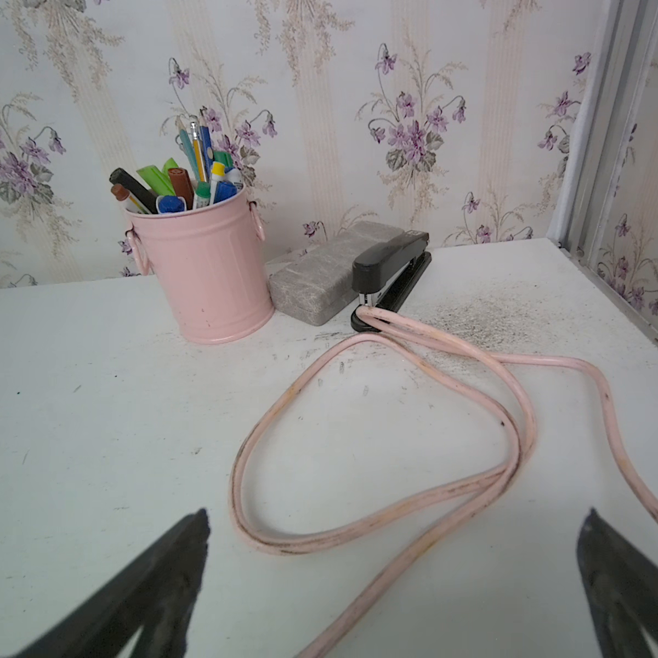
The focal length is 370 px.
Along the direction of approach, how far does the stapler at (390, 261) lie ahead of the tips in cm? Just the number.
26.6
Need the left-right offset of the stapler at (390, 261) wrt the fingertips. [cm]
right 0.2
